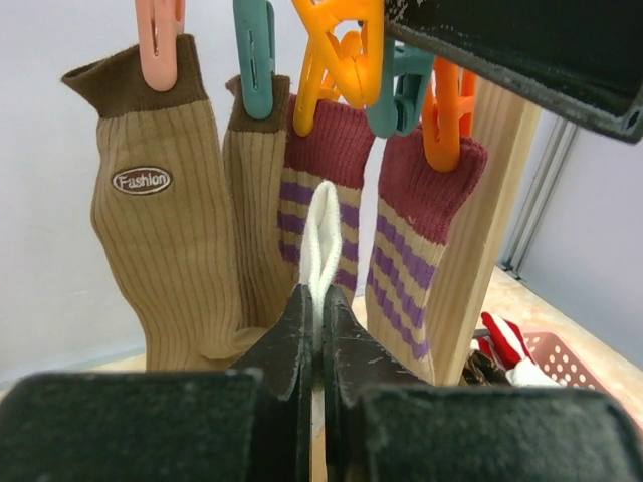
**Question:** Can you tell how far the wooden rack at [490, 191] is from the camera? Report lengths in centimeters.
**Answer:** 23.1

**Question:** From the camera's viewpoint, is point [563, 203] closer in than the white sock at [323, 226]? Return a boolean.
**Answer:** False

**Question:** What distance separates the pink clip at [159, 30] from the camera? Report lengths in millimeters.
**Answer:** 177

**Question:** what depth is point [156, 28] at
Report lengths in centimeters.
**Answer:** 17.7

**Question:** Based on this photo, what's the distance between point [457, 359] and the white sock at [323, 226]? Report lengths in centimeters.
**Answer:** 17.0

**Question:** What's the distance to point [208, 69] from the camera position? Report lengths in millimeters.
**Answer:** 446

